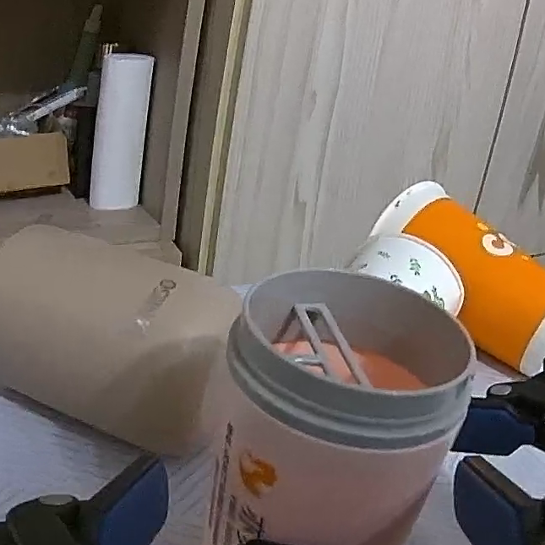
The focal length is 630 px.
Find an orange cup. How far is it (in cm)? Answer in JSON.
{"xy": [519, 312], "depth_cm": 35.3}
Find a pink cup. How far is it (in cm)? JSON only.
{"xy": [327, 464], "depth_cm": 13.4}
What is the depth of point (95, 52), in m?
0.754
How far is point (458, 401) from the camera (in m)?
0.140
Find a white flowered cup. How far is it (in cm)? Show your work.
Pixel: (397, 258)
Opposite edges: (362, 245), (464, 289)
Size in pixels = sqrt((464 - 362)^2 + (289 - 245)^2) = 111 px
Actual size ≈ 6.3 cm
Depth = focal length * actual size / size in pixels = 630 * 6.3 / 111 = 35.8 cm
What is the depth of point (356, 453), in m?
0.132
